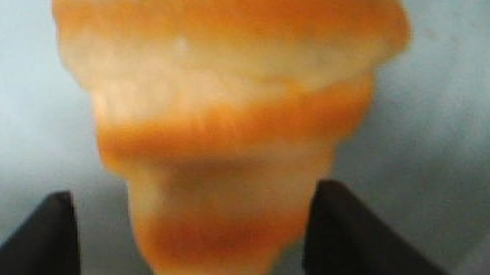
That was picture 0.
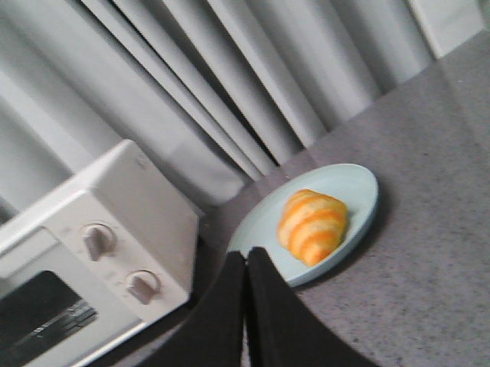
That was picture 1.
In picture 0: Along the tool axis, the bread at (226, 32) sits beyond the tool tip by 0.02 m.
